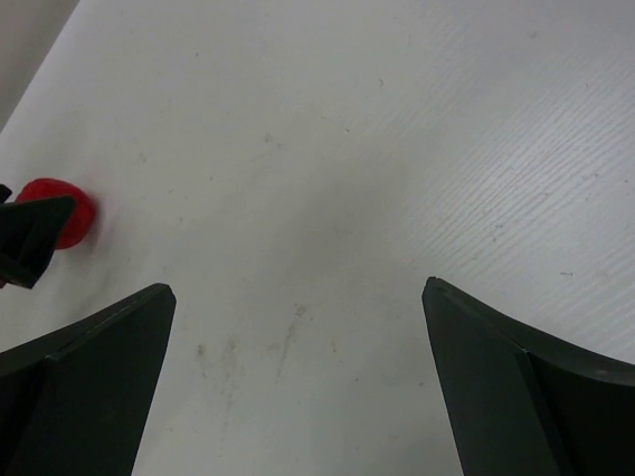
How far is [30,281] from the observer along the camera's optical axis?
33.1 cm

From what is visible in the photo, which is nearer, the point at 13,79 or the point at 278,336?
the point at 278,336

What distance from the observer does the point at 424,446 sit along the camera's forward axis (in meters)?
0.25

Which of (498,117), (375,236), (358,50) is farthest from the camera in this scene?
(358,50)

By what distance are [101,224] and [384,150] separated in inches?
11.51

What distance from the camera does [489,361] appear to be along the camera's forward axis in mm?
93

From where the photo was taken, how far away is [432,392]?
250 millimetres

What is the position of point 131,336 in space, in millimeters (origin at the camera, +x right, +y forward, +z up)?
(-50, 116, -26)

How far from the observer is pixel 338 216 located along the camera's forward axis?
29.2 cm

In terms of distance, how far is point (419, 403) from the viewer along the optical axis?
0.25 metres

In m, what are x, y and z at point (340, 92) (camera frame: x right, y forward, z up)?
(0.016, 0.302, 0.100)

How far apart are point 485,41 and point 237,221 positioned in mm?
205

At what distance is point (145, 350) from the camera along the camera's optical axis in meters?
0.12

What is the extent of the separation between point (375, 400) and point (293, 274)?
3.83 inches

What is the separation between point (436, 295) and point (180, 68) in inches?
13.59

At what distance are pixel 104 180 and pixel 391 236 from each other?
30.4cm

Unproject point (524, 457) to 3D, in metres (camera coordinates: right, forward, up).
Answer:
(0.036, 0.077, -0.039)

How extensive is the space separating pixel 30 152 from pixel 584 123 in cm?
55.6

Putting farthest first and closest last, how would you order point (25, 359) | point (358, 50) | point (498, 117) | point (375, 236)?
point (358, 50) > point (375, 236) > point (498, 117) > point (25, 359)

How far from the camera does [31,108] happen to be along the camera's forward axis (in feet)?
1.70

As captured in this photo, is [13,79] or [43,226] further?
[13,79]

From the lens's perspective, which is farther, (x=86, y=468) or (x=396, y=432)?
(x=396, y=432)

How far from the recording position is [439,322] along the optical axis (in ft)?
0.43
